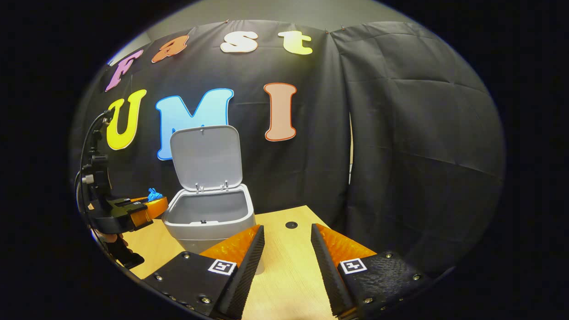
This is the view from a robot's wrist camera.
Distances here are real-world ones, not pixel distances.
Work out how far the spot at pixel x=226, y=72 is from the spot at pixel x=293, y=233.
Approx. 82.7 cm.

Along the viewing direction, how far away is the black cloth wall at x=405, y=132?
Approx. 41.7 cm.

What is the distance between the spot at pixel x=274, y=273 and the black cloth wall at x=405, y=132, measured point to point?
Approx. 73.7 cm.

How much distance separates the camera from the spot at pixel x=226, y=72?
Approx. 48.1 cm.

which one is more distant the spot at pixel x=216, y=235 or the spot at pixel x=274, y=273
The spot at pixel x=274, y=273.

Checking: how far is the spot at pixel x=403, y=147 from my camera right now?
Approx. 43.7 cm.

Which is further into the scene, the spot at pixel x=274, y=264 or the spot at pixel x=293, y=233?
The spot at pixel x=293, y=233.

